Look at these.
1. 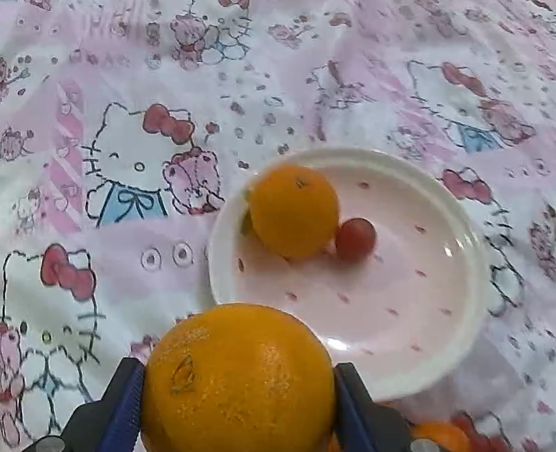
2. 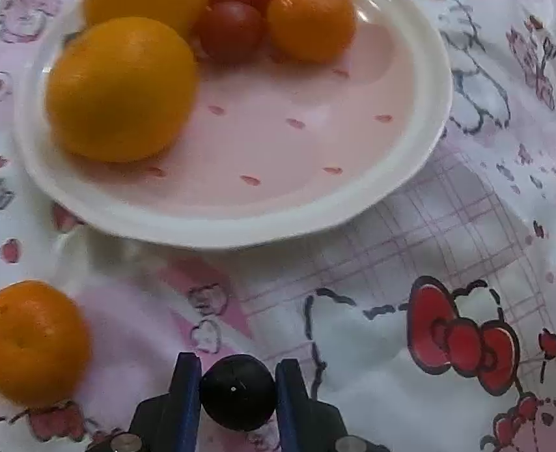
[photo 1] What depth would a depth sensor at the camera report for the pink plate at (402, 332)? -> The pink plate at (402, 332) sits 25.8cm from the camera.
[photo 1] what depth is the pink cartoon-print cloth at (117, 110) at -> From the lens, the pink cartoon-print cloth at (117, 110) is about 33.5cm away.
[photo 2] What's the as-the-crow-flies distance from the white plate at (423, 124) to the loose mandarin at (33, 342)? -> The distance of the white plate at (423, 124) from the loose mandarin at (33, 342) is about 16.0cm.
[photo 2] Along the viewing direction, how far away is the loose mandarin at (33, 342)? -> The camera is separated from the loose mandarin at (33, 342) by 10.2cm.
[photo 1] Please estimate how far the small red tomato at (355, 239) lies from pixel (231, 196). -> As the crow flies, the small red tomato at (355, 239) to pixel (231, 196) is 9.3cm.
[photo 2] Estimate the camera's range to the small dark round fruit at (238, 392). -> The small dark round fruit at (238, 392) sits 10.6cm from the camera.
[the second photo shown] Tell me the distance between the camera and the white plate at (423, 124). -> The camera's distance to the white plate at (423, 124) comes out to 15.0cm.
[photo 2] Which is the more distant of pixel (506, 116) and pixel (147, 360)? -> Looking at pixel (506, 116) and pixel (147, 360), the one further back is pixel (506, 116).
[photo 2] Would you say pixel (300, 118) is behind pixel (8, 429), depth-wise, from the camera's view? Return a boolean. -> True
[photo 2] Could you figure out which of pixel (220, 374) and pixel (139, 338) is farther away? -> Out of pixel (220, 374) and pixel (139, 338), the one further from the camera is pixel (139, 338).
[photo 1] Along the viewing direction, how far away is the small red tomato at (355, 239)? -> Along the camera's viewing axis, the small red tomato at (355, 239) is 27.6cm out.
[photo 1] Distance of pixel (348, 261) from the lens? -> Pixel (348, 261) lies at roughly 28.3cm from the camera.
